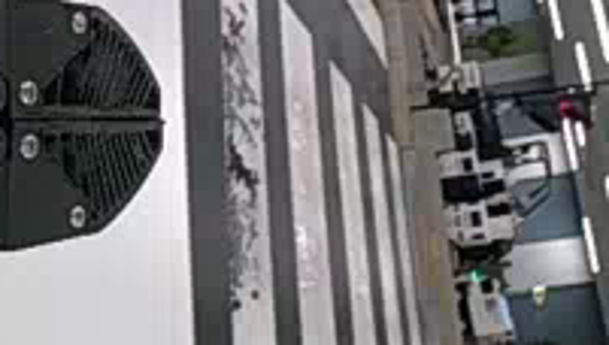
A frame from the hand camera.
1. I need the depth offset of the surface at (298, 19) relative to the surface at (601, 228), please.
Around -802 centimeters, I think.
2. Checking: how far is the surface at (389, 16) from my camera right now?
Looks like 691 centimeters.
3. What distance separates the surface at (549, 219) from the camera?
Roughly 1457 centimeters.
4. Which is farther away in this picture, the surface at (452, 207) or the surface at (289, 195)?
That's the surface at (452, 207).
